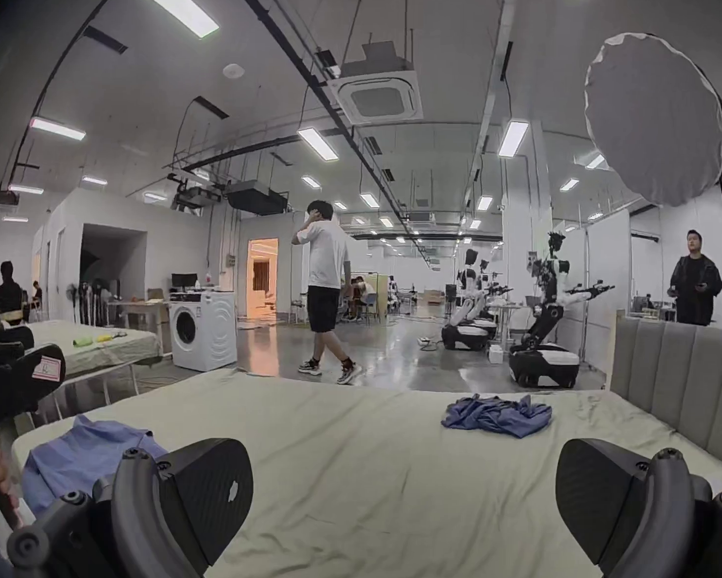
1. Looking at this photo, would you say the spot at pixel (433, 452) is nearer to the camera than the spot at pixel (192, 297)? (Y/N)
Y.
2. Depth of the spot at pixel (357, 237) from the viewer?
About 856 cm.
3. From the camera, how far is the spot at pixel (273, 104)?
About 561 cm.
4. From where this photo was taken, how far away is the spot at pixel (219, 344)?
About 288 cm.
